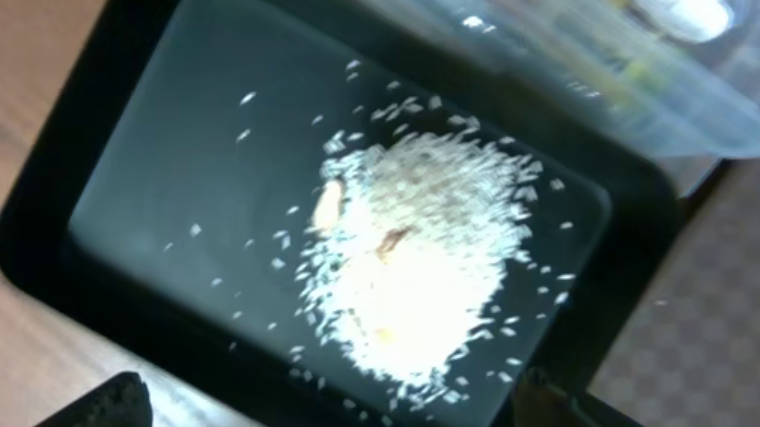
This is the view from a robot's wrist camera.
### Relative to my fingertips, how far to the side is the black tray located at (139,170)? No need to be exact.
4in to the left, roughly.

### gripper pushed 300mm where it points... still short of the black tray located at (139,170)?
No.

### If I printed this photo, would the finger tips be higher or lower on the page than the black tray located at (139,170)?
The finger tips are lower in the photo.

